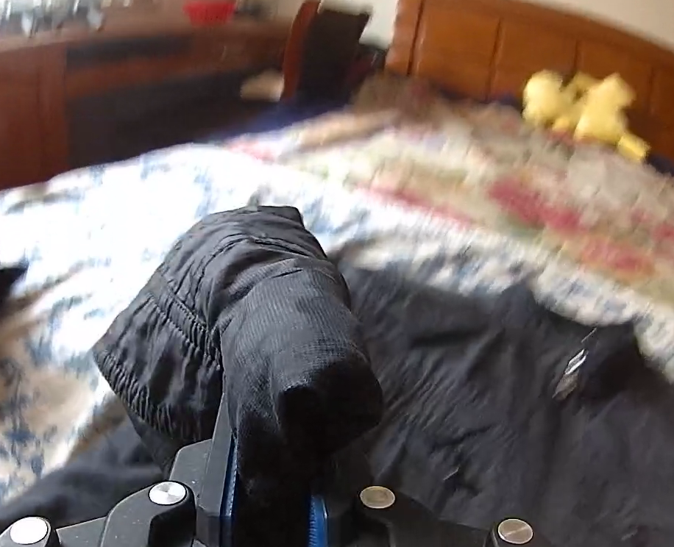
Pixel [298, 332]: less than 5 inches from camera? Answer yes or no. Yes.
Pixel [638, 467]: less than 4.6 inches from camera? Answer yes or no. No.
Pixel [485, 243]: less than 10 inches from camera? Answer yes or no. No.
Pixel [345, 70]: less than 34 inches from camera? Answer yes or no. No.
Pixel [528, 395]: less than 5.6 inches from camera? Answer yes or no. No.
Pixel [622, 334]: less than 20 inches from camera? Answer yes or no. Yes.
